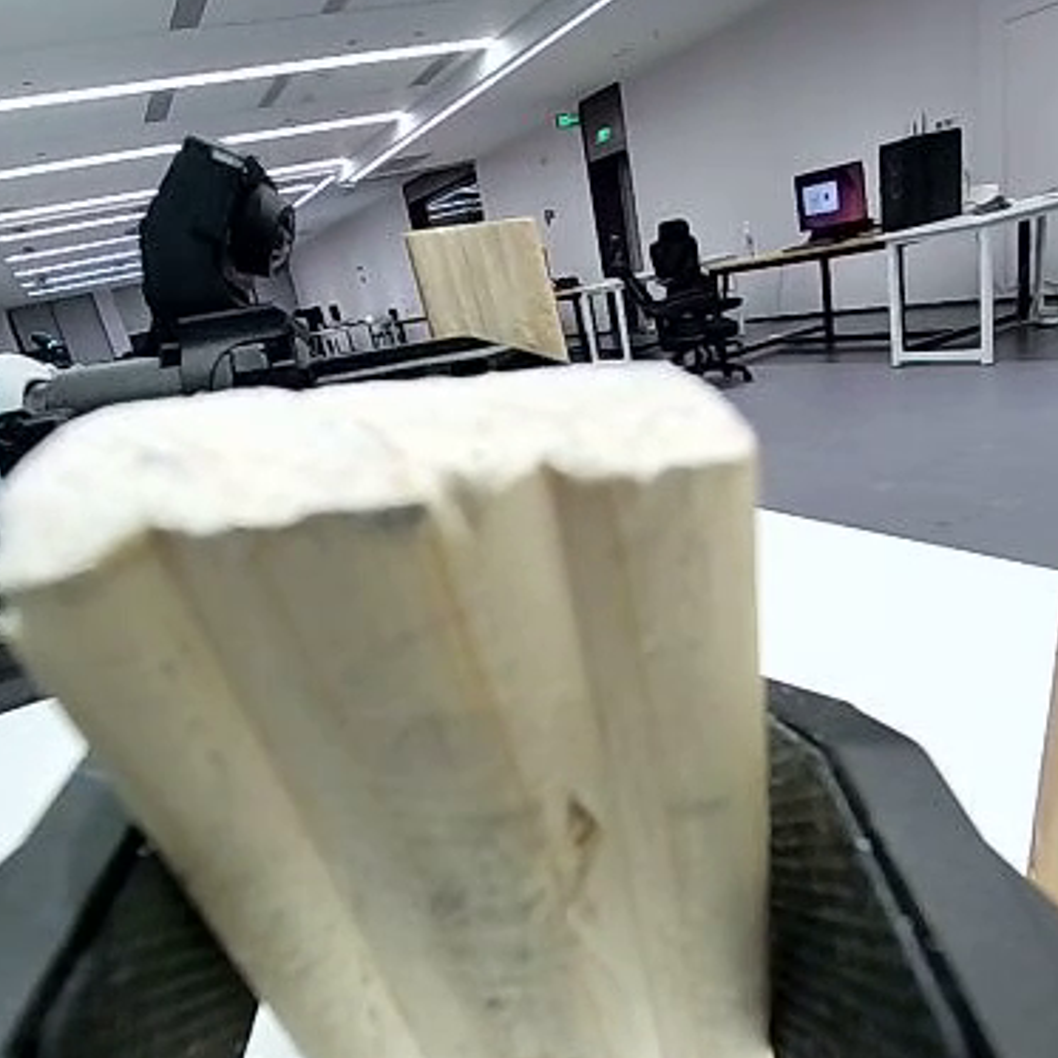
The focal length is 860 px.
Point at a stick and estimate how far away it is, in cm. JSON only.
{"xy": [398, 653], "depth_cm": 5.6}
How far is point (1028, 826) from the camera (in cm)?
32.4
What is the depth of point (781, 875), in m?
0.071
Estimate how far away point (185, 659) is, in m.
0.055
